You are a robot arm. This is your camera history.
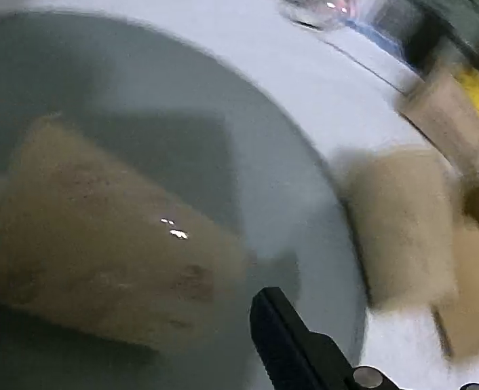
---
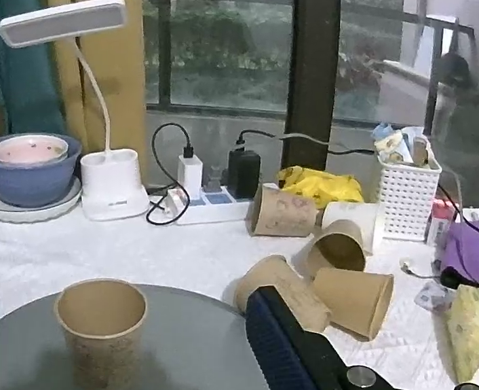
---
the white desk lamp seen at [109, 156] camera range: 65 centimeters
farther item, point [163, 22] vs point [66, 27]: point [163, 22]
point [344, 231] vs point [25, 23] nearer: point [25, 23]
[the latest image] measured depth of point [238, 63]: 88 centimeters
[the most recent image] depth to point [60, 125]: 66 centimeters
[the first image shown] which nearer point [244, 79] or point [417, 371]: point [417, 371]
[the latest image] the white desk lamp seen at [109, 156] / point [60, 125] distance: 11 centimeters
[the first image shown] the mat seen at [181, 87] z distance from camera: 26 centimeters
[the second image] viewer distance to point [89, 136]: 66 centimeters
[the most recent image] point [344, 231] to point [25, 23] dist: 44 centimeters
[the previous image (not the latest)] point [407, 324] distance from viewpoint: 25 centimeters
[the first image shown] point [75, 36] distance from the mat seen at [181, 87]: 8 centimeters
